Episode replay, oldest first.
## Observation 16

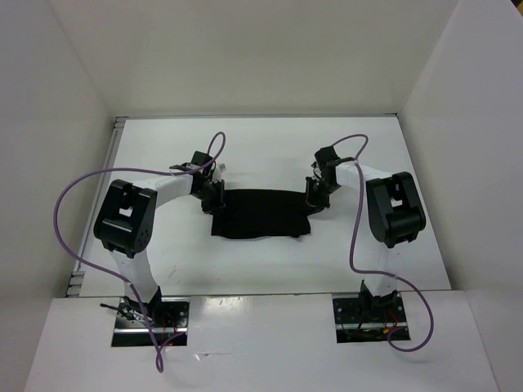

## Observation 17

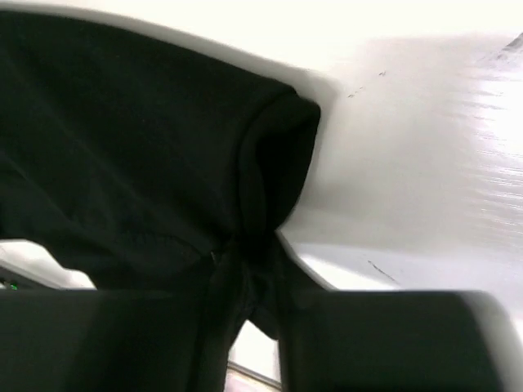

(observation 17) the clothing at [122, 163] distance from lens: 14.8 cm
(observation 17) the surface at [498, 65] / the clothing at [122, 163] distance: 14.2 cm
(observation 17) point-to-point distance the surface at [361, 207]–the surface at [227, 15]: 7.6 cm
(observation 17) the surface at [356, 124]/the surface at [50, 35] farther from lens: the surface at [50, 35]
